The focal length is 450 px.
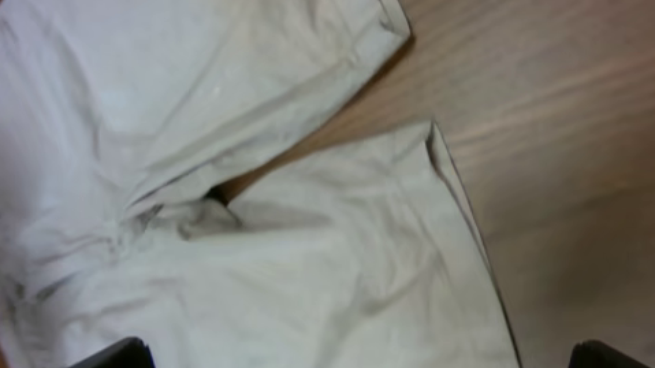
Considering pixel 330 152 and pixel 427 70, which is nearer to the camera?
pixel 427 70

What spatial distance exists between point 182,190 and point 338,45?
18.3 cm

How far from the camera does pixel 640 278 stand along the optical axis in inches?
9.74

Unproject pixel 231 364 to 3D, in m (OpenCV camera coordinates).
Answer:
(-0.082, 0.157, 0.385)

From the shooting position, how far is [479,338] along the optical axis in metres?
0.291

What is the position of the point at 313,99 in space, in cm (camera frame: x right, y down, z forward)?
(-0.9, -6.2, 32.9)

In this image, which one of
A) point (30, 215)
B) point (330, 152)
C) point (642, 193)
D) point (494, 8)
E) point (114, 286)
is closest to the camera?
point (642, 193)

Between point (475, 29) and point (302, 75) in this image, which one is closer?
point (475, 29)

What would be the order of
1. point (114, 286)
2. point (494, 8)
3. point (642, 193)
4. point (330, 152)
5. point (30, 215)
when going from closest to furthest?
point (642, 193)
point (494, 8)
point (330, 152)
point (114, 286)
point (30, 215)

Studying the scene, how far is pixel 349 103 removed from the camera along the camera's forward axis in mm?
318

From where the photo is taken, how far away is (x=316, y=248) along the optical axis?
0.340m

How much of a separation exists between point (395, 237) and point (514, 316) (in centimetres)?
9.5

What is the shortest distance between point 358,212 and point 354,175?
27 mm

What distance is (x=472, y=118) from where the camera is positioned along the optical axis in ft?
0.926

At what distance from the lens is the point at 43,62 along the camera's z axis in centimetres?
44.9

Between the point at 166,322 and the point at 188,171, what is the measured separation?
14.4cm

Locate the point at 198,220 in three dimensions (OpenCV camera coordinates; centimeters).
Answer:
(-10.9, 3.2, 38.6)

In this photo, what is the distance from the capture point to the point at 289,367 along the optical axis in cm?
36.0

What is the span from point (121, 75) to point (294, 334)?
0.890ft

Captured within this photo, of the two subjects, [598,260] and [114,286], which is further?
[114,286]

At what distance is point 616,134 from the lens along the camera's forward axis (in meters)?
0.248

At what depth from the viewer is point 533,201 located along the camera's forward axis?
270mm

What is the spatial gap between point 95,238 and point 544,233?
401mm
